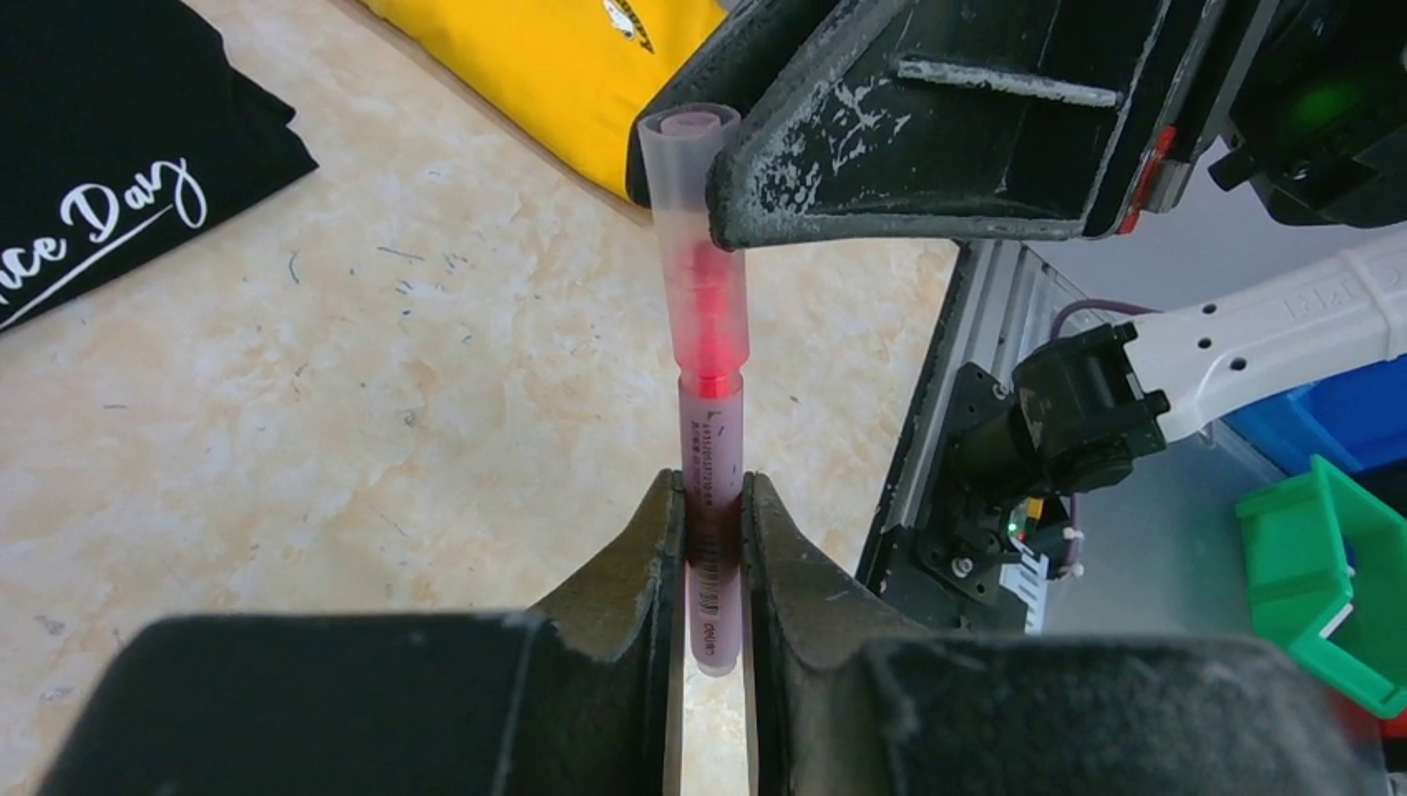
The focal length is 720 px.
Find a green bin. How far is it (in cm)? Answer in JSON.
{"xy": [1328, 581], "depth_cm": 57.4}
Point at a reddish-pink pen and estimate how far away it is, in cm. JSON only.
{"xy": [710, 435], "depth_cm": 12.1}
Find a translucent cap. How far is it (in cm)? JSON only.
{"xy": [696, 232], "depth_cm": 9.9}
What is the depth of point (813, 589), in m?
0.087
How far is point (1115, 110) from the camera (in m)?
0.119
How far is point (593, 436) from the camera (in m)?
0.408
